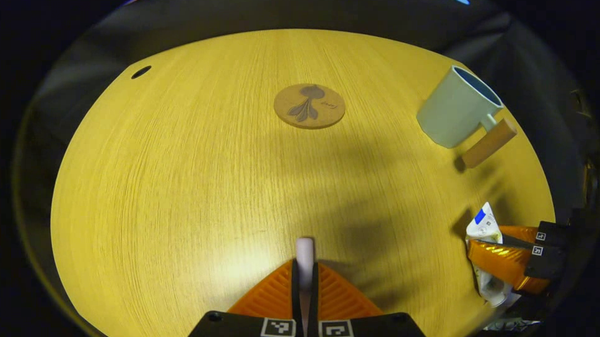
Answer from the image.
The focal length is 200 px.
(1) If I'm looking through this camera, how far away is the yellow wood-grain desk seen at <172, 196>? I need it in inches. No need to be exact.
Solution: 6 inches
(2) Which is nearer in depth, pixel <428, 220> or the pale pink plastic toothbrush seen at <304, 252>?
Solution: the pale pink plastic toothbrush seen at <304, 252>
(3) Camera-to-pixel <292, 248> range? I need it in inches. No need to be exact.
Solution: 5 inches
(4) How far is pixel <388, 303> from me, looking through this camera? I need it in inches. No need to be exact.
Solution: 5 inches
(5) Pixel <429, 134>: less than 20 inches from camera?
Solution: yes
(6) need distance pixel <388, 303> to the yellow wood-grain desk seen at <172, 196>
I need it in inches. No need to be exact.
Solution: 9 inches
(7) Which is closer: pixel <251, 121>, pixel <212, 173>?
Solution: pixel <212, 173>
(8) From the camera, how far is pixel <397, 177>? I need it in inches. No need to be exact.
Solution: 7 inches
